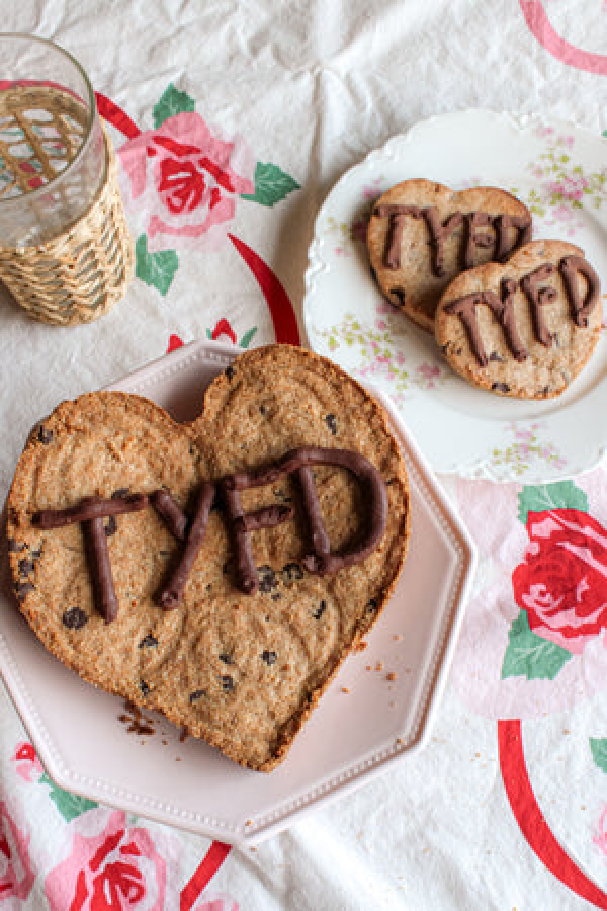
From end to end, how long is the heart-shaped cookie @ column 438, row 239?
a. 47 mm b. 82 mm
b. 82 mm
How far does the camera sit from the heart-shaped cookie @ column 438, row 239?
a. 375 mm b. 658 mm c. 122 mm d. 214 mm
b. 658 mm
